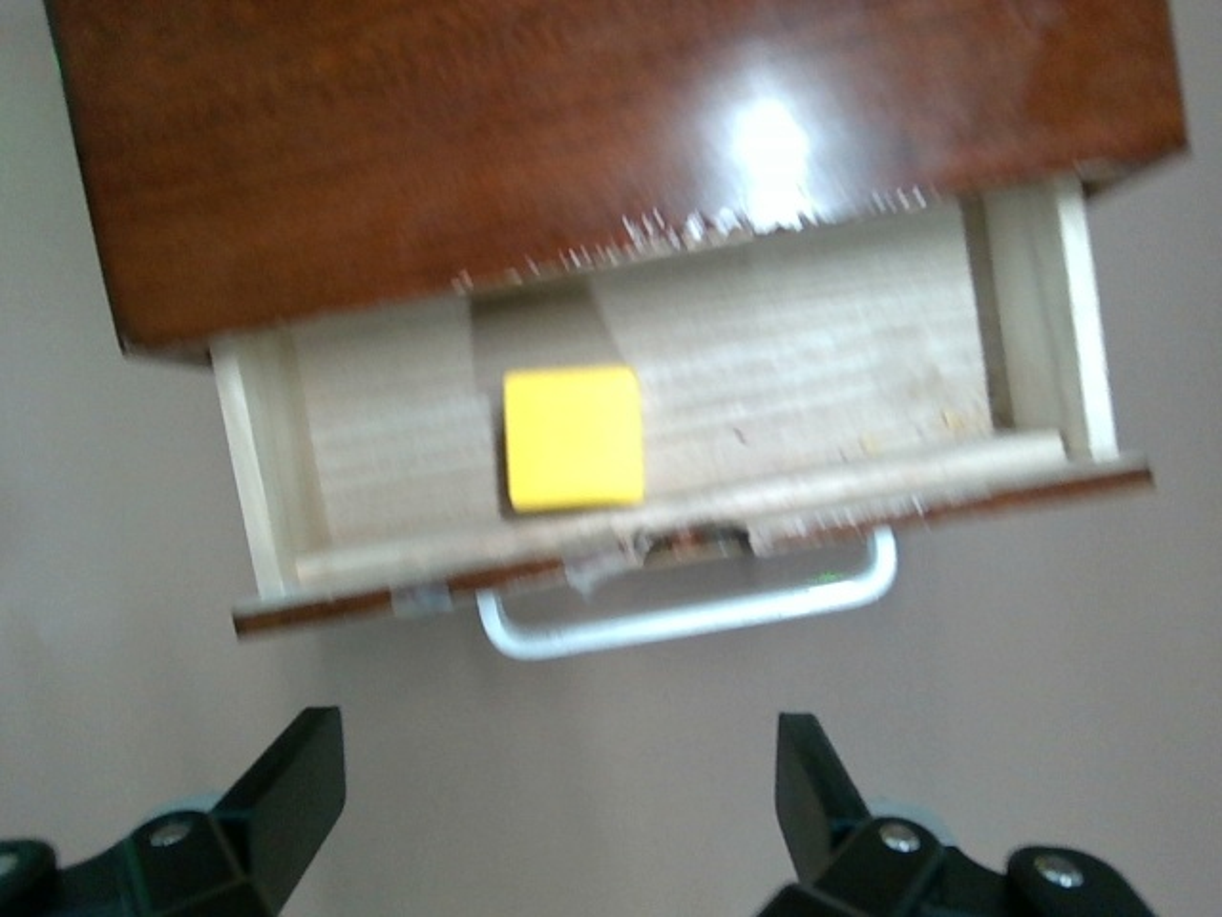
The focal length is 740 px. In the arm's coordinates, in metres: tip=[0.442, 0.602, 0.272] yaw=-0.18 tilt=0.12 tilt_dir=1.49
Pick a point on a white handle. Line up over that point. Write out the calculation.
White handle: pixel (545, 640)
Spot straight below the gripper: (599, 561)
Error right in the picture ≈ -0.017 m
Error up in the picture ≈ -0.011 m
Picture right, in the arm's axes = (cos(yaw), sin(yaw)) = (cos(-0.18), sin(-0.18)) = (0.984, -0.179)
Picture up, in the arm's axes = (-sin(yaw), cos(yaw)) = (0.179, 0.984)
Move = error right × picture right + error up × picture up = -0.017 × (0.984, -0.179) + (-0.011) × (0.179, 0.984) = (-0.019, -0.008) m
New position = tip + move = (0.442, 0.602) + (-0.019, -0.008) = (0.423, 0.594) m
Distance to move = √((-0.019)² + (-0.008)²) = 0.021 m
Lined up before moving (within 0.02 m)? 0.021 ≥ 0.02, so no
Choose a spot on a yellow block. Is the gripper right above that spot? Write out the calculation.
Yellow block: pixel (575, 449)
Spot straight below the gripper: (599, 561)
Error right in the picture ≈ -0.003 m
Error up in the picture ≈ 0.063 m
Picture right, in the arm's axes = (cos(yaw), sin(yaw)) = (cos(-0.18), sin(-0.18)) = (0.984, -0.179)
Picture up, in the arm's axes = (-sin(yaw), cos(yaw)) = (0.179, 0.984)
Move = error right × picture right + error up × picture up = -0.003 × (0.984, -0.179) + 0.063 × (0.179, 0.984) = (0.008, 0.063) m
New position = tip + move = (0.442, 0.602) + (0.008, 0.063) = (0.450, 0.665) m
Distance to move = √(0.008² + 0.063²) = 0.064 m
Lined up (within 0.02 m)? 0.064 ≥ 0.02, so no
